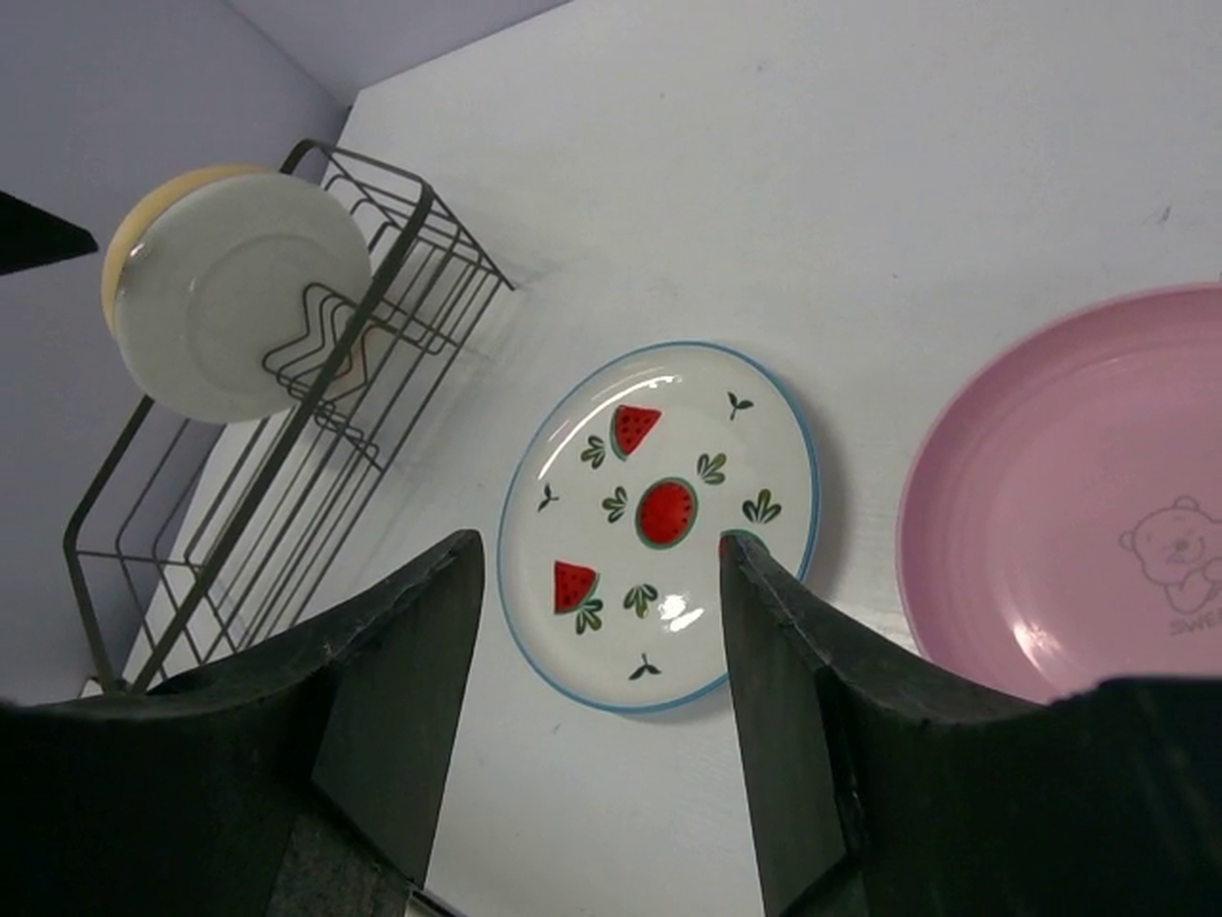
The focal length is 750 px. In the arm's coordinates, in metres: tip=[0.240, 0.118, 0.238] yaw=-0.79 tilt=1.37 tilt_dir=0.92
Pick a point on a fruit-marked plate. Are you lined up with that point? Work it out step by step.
Fruit-marked plate: at (680, 447)
Spot straight below the gripper: (929, 692)
Error right in the image ≈ -0.109 m
Error up in the image ≈ 0.140 m
Image right, in the arm's axes = (cos(yaw), sin(yaw)) = (cos(-0.79), sin(-0.79)) = (0.704, -0.710)
Image up, in the arm's axes = (-sin(yaw), cos(yaw)) = (0.710, 0.704)
Move = error right × image right + error up × image up = -0.109 × (0.704, -0.710) + 0.140 × (0.710, 0.704) = (0.023, 0.176) m
Goal = tip + move = (0.240, 0.118) + (0.023, 0.176) = (0.263, 0.294) m
Distance to move = √(0.023² + 0.176²) = 0.177 m
Lined up (within 0.02 m)? 0.177 ≥ 0.02, so no
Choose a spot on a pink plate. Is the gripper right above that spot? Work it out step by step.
Pink plate: at (1062, 507)
Spot straight below the gripper: (929, 692)
Error right in the image ≈ 0.066 m
Error up in the image ≈ 0.067 m
Image right, in the arm's axes = (cos(yaw), sin(yaw)) = (cos(-0.79), sin(-0.79)) = (0.704, -0.710)
Image up, in the arm's axes = (-sin(yaw), cos(yaw)) = (0.710, 0.704)
Move = error right × image right + error up × image up = 0.066 × (0.704, -0.710) + 0.067 × (0.710, 0.704) = (0.094, 0.000) m
Goal = tip + move = (0.240, 0.118) + (0.094, 0.000) = (0.334, 0.118) m
Distance to move = √(0.094² + 0.000²) = 0.094 m
Lined up (within 0.02 m)? 0.094 ≥ 0.02, so no
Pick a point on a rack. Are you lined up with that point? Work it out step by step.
Rack: at (218, 553)
Spot straight below the gripper: (929, 692)
Error right in the image ≈ -0.416 m
Error up in the image ≈ 0.111 m
Image right, in the arm's axes = (cos(yaw), sin(yaw)) = (cos(-0.79), sin(-0.79)) = (0.704, -0.710)
Image up, in the arm's axes = (-sin(yaw), cos(yaw)) = (0.710, 0.704)
Move = error right × image right + error up × image up = -0.416 × (0.704, -0.710) + 0.111 × (0.710, 0.704) = (-0.214, 0.374) m
Goal = tip + move = (0.240, 0.118) + (-0.214, 0.374) = (0.026, 0.492) m
Distance to move = √((-0.214)² + 0.374²) = 0.431 m
Lined up (within 0.02 m)? 0.431 ≥ 0.02, so no
